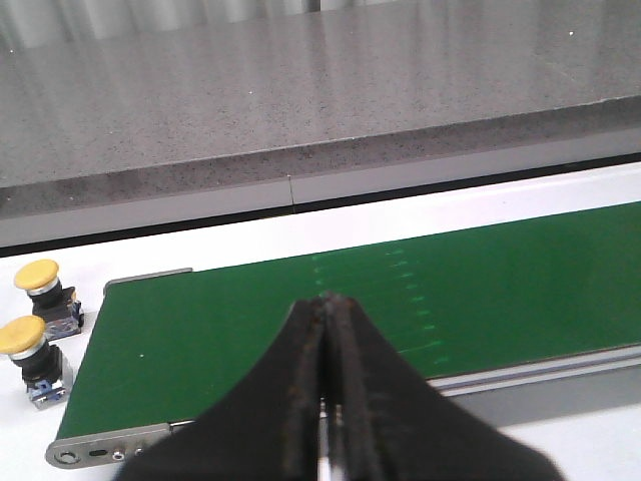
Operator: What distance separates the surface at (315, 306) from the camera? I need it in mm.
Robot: ~108 mm
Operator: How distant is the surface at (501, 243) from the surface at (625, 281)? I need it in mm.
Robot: ~96 mm
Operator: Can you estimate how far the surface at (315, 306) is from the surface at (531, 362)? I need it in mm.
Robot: ~276 mm
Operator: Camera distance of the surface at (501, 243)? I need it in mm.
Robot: ~433 mm
